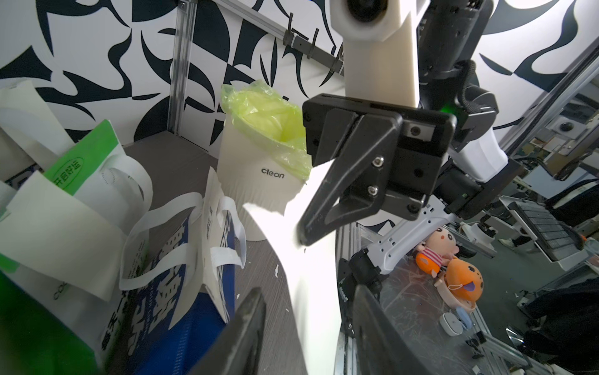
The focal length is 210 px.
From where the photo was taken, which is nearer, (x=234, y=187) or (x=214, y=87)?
(x=234, y=187)

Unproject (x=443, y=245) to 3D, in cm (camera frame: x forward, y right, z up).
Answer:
(76.4, 50.3, -22.2)

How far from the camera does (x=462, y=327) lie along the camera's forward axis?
625 mm

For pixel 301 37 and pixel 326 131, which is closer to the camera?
pixel 326 131

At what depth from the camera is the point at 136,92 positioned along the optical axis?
2.017ft

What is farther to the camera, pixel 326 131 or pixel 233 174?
pixel 233 174

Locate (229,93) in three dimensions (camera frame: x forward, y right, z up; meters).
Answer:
(0.447, -0.161, 0.174)

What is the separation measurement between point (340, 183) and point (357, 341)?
6.6 cm

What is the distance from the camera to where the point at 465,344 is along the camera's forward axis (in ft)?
2.027

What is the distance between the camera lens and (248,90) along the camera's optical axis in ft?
1.713

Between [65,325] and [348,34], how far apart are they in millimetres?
355

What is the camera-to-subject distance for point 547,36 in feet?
1.663

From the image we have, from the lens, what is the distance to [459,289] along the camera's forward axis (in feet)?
2.236

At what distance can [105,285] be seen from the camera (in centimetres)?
23.5

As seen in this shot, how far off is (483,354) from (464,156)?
2.058 feet

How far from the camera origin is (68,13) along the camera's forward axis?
403mm

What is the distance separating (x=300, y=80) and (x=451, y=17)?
0.552m
